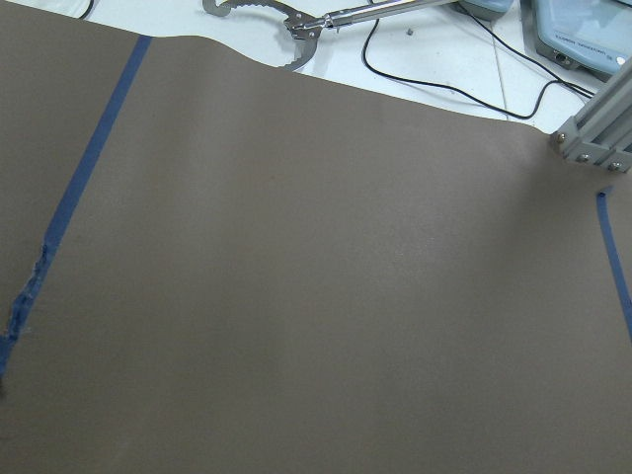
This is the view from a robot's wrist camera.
Input: Estimate, in the real 3D scene, the distance from the spot at pixel (168, 51) to the spot at pixel (560, 447). Answer in a sentence.
Output: The vector from the spot at pixel (168, 51) to the spot at pixel (560, 447) has a length of 39.7 cm.
Input: distance from camera to the spot at pixel (560, 447)? Answer in a sentence.
Output: The camera is separated from the spot at pixel (560, 447) by 27.6 cm.
Input: How far away does the spot at pixel (403, 457) sit from the point where this was shot? Answer in a sentence.
Output: The z-distance from the camera to the spot at pixel (403, 457) is 25.3 cm.
Input: Estimate the camera's range to the spot at pixel (220, 307). Answer in a sentence.
Output: In camera coordinates, the spot at pixel (220, 307) has a depth of 27.4 cm.
Input: Estimate the camera's range to the spot at pixel (319, 314). Answer in a sentence.
Output: The range from the camera to the spot at pixel (319, 314) is 28.6 cm.
Input: How much is the distance from the spot at pixel (403, 457) to the spot at pixel (220, 307)? Answer in a sentence.
Output: The actual distance between the spot at pixel (403, 457) and the spot at pixel (220, 307) is close to 13.3 cm.
